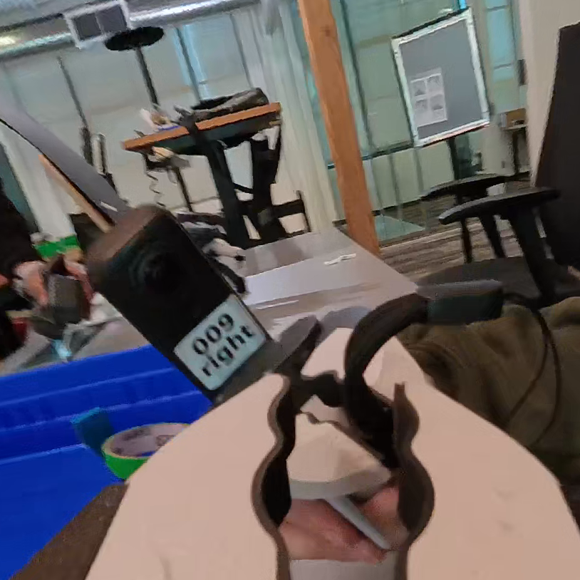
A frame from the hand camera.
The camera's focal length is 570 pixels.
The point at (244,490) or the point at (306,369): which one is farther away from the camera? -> the point at (306,369)
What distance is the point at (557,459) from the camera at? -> 309 mm
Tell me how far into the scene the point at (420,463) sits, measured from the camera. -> 92 mm
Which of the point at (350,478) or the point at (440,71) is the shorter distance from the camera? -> the point at (350,478)
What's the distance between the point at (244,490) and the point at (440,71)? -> 2084 mm
